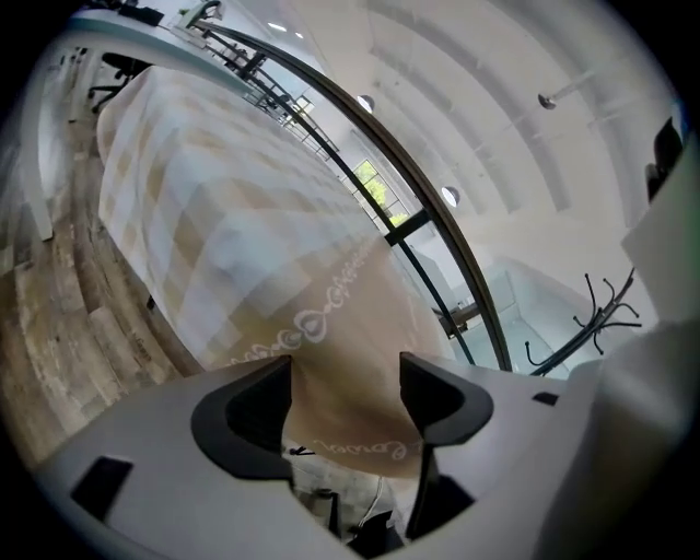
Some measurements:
Measured from the camera, the closer of the spot at (277,293) and the dark railing at (439,208) is the spot at (277,293).
Comparing the spot at (256,152) with the spot at (214,170), the object at greater depth is the spot at (256,152).
The spot at (266,246) has a depth from the camera of 8.6 cm.
The distance from the dark railing at (439,208) to the tablecloth at (328,327) is 68.5 cm.
The tablecloth at (328,327) lies at roughly 9.1 cm from the camera.
The distance between the camera and the spot at (406,359) comes out to 7.8 cm.
From where the picture was taken, the spot at (293,273) is about 9.3 cm away.
Seen from the camera, the spot at (270,247) lies at a depth of 8.8 cm.
